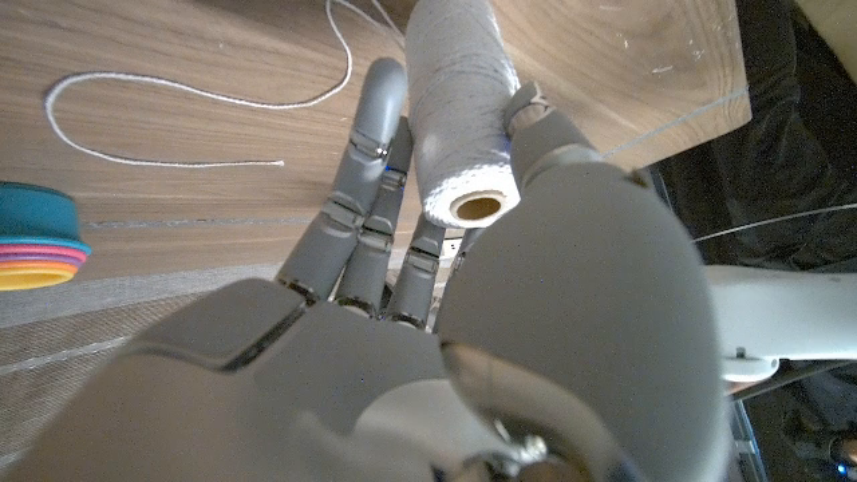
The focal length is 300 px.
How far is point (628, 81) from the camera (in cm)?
27.4
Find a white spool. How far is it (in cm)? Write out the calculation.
Position in the image: (462, 78)
Edges: (409, 116), (502, 110)
Size in the image = √((502 - 409)² + (116 - 110)²) = 93 px
True size ≈ 3.8 cm
Depth = focal length · true size / size in the image = 300 · 3.8 / 93 = 12.3 cm
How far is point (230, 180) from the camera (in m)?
0.273
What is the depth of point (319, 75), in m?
0.184
